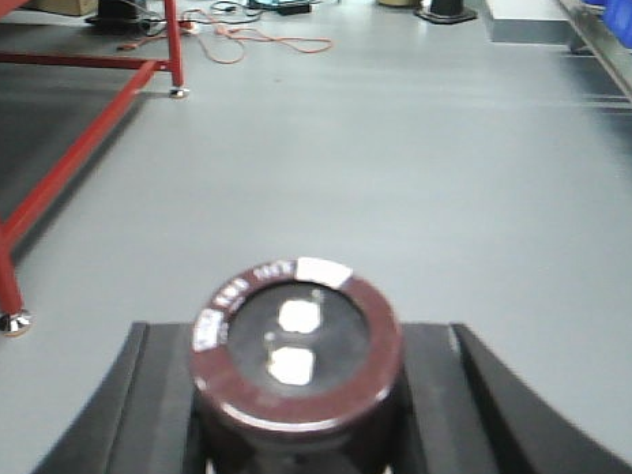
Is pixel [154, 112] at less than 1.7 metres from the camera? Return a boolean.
false
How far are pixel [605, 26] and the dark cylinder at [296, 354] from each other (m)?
approx 2.48 metres
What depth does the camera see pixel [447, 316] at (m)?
Around 1.65 metres.
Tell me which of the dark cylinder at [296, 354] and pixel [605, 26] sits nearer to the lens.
Going with the dark cylinder at [296, 354].
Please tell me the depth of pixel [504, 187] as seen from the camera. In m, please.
About 2.11 metres from the camera.
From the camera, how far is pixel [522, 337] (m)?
Around 1.61 metres.
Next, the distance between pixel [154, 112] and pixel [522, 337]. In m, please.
They're about 1.64 metres apart.
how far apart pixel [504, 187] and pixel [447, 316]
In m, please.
0.64 metres or so.
